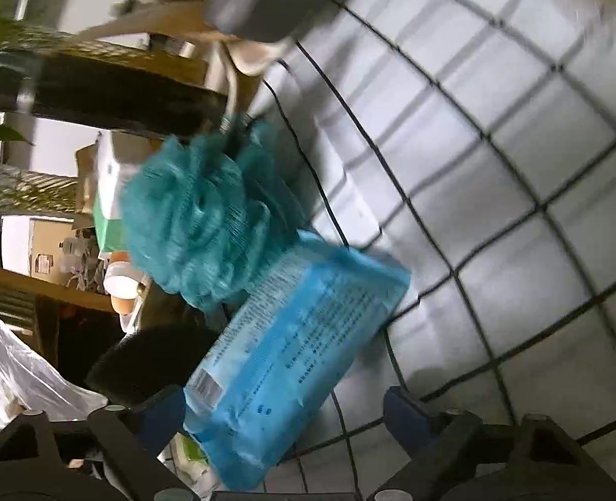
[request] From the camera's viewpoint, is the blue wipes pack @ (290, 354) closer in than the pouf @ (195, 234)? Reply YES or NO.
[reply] YES.
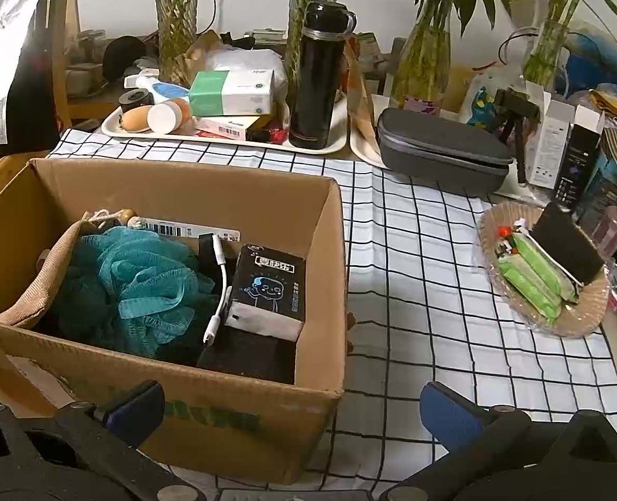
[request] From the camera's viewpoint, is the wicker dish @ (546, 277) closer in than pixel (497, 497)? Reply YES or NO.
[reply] NO.
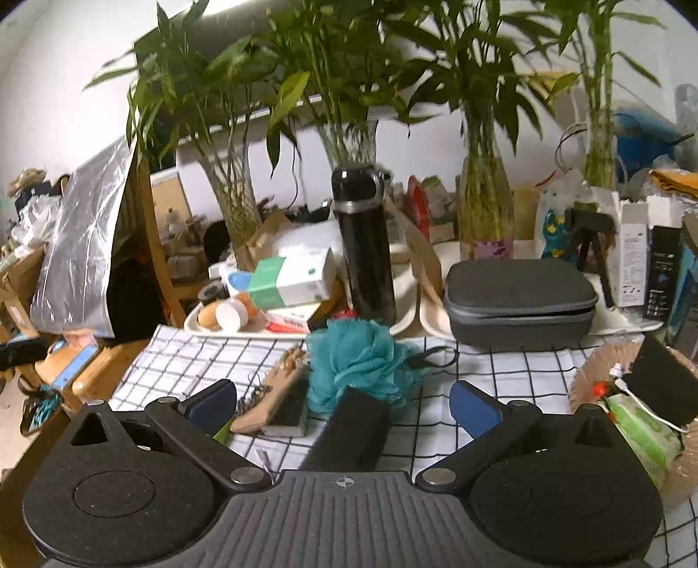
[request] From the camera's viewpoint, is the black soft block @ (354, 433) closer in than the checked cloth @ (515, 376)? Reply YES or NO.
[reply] YES.
